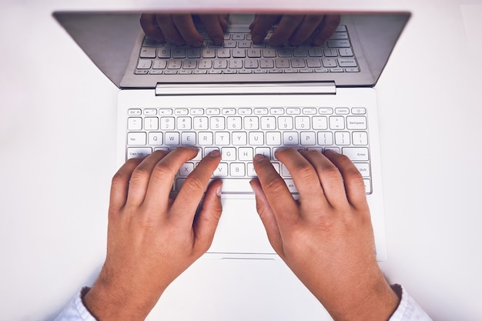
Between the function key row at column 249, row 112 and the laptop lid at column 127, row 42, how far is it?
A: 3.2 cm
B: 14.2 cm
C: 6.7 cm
B
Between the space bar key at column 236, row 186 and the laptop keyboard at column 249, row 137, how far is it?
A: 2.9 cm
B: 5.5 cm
B
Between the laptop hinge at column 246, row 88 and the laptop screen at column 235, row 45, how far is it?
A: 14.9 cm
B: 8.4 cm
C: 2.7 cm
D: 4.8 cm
D
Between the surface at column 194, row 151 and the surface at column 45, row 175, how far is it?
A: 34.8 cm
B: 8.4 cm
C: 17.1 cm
C
